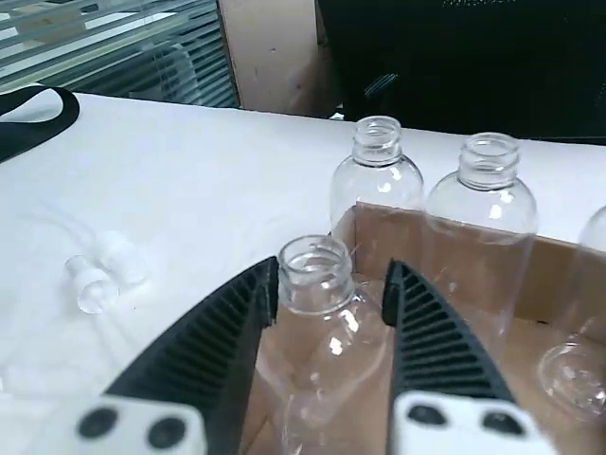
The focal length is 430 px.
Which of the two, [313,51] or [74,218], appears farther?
[313,51]

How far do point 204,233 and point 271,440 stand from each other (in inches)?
6.51

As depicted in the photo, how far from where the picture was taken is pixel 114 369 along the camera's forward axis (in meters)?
0.228

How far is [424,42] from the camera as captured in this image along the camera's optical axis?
0.465 meters

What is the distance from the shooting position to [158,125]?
47.0cm

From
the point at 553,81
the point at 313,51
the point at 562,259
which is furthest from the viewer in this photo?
the point at 313,51

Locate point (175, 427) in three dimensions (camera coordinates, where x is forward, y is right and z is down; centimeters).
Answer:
(7.3, -2.3, 3.4)

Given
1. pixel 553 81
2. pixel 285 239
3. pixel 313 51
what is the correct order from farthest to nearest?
pixel 313 51 > pixel 553 81 > pixel 285 239

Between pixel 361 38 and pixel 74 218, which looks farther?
pixel 361 38

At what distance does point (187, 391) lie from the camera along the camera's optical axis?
8.6 cm

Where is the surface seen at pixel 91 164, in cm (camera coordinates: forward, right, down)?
(41.1, -21.0, -6.1)

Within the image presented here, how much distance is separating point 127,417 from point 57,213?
0.329 m

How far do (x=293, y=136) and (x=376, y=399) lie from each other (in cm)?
28.7

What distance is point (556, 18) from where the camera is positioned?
397mm

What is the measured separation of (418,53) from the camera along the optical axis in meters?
0.475

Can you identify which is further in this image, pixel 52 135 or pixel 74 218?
pixel 52 135

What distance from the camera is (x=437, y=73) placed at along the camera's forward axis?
48.0 centimetres

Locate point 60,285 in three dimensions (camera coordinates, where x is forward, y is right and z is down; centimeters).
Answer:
(28.2, -16.5, 3.8)

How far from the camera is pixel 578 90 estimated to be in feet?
1.436

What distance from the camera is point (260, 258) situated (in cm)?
28.9

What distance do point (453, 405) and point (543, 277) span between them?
162mm

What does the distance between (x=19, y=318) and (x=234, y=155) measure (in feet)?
0.710

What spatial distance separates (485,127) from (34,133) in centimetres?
49.9
